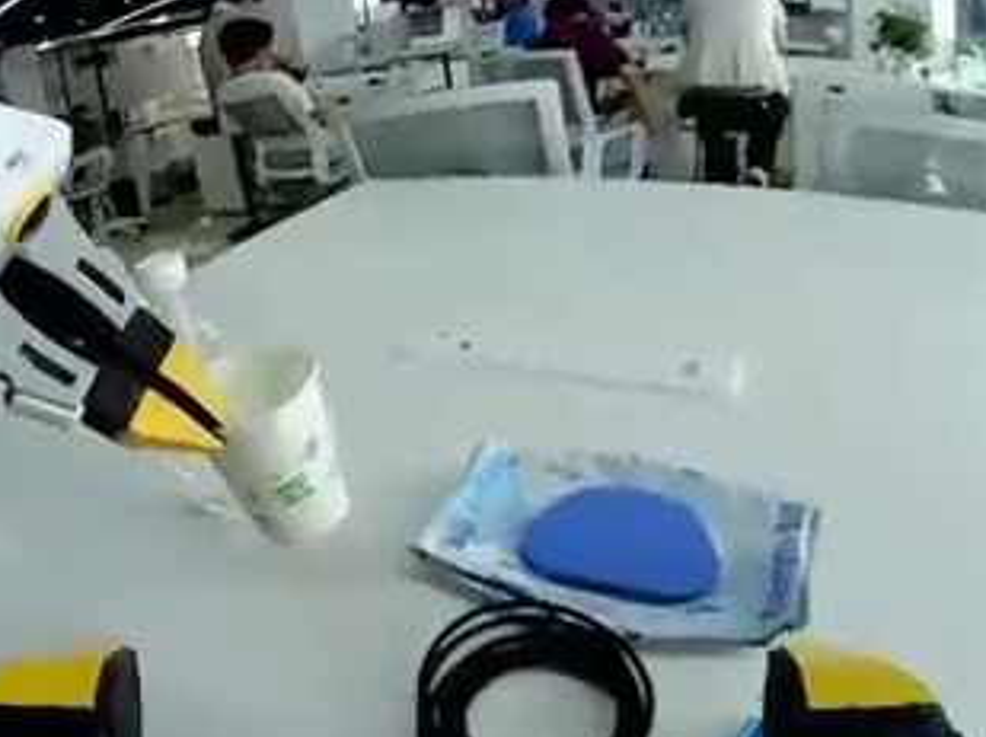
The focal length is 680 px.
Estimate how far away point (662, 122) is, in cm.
256.7
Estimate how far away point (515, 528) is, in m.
0.387
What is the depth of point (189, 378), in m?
0.288
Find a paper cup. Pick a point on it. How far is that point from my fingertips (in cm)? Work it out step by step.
Where the fingertips would meet: at (493, 634), depth ≈ 12.8 cm
Paper cup: at (276, 457), depth ≈ 31.2 cm
Ahead = object depth − fingertip depth = 31.2 − 12.8 = 18.4 cm
Right of the fingertips ≈ -8.8 cm
Down from the fingertips ≈ -0.8 cm
Distance = √(ahead² + right² + down²) = √(18.4² + (-8.8)² + (-0.8)²) = 20.4 cm
